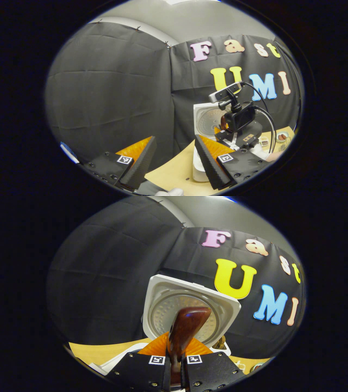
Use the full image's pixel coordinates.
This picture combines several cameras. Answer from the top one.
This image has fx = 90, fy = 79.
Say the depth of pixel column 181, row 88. about 1109 mm
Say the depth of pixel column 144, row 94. about 833 mm
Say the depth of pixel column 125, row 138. about 593 mm
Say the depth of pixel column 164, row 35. about 2089 mm
